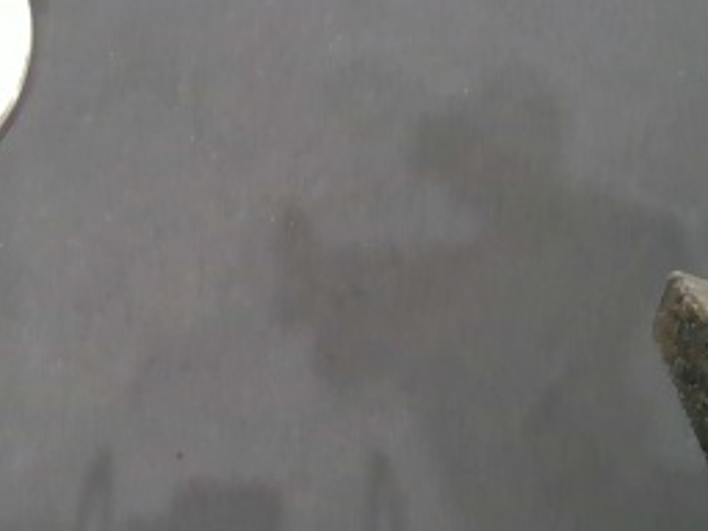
Input: Work out how far point (460, 501) is from the camera's viewpoint.
Output: 35.0 cm
Input: From where this photo was taken, how far away is point (424, 17)?
Output: 39.1 cm
Input: How far is point (117, 142) from where the picture was taken?
Output: 36.3 cm
Input: Guess how far point (383, 56) is from the lens.
Output: 38.5 cm
Input: Tell me the distance from the viewpoint to point (427, 175).
Output: 37.7 cm
Input: camera to point (300, 366) distance pls
Output: 35.3 cm
